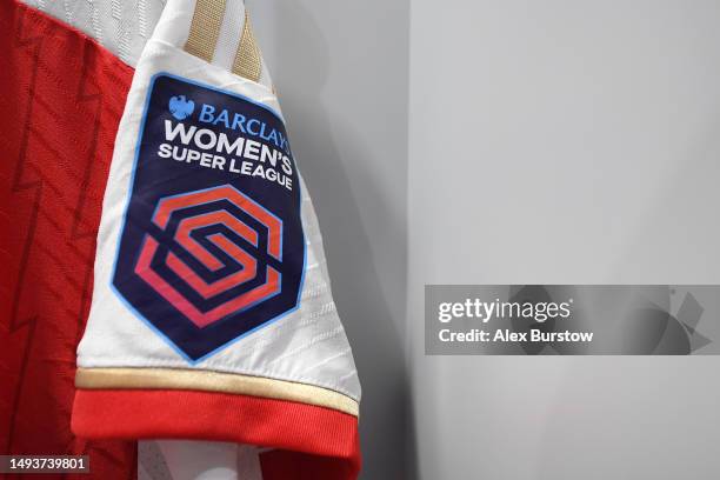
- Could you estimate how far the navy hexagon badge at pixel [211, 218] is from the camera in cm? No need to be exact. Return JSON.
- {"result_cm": 26}
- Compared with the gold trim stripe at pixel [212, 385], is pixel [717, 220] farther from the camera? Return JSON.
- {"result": false}
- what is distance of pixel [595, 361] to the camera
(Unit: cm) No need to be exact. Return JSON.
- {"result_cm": 22}
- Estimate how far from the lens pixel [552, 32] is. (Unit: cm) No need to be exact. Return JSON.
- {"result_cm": 24}
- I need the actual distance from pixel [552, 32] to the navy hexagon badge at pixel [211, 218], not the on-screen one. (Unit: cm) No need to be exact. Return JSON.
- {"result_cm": 14}
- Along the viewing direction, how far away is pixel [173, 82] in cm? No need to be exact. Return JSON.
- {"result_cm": 27}
